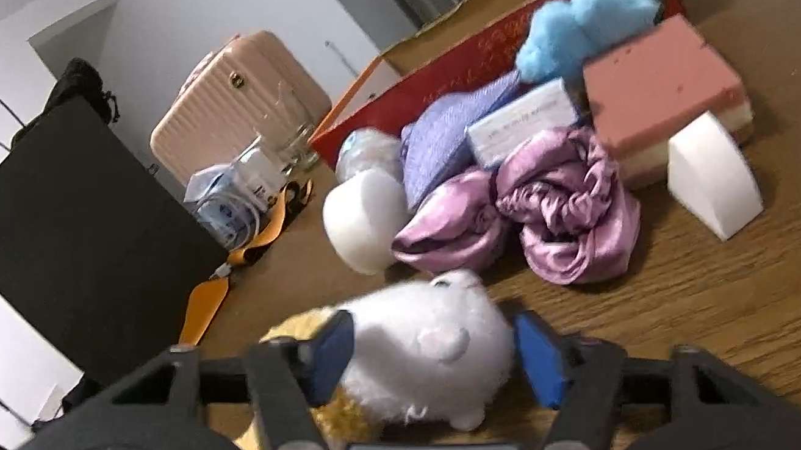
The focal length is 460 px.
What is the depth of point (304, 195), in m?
0.565
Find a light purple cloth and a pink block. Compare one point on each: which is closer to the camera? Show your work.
Light purple cloth: at (447, 133), depth ≈ 24.9 cm
Pink block: at (660, 85), depth ≈ 18.6 cm
Depths: 18.6 < 24.9
Closer: pink block
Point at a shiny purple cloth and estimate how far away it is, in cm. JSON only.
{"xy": [520, 200], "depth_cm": 19.0}
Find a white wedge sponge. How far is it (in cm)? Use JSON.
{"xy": [712, 178], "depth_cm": 13.9}
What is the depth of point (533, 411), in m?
0.141
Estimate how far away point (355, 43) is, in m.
2.834
